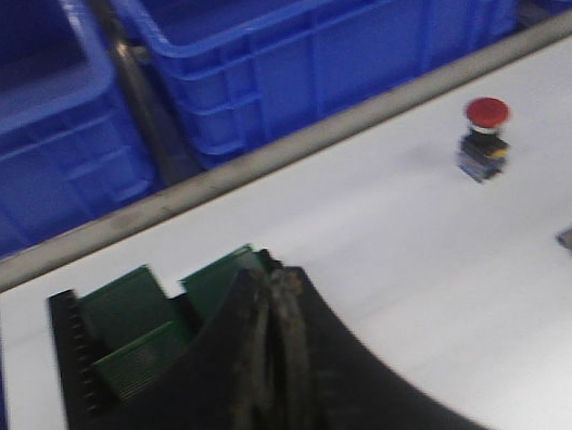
Q: 1200 mm — is the spot at pixel (375, 159) closer than that to the camera?
A) Yes
B) No
A: A
Q: Tell me the distance from the camera to the spot at pixel (389, 224).
A) 242 mm
B) 1124 mm
C) 521 mm
A: C
Q: So how far away from us is the spot at pixel (153, 357) in this picture?
A) 187 mm
B) 374 mm
C) 93 mm
D) 749 mm
A: B
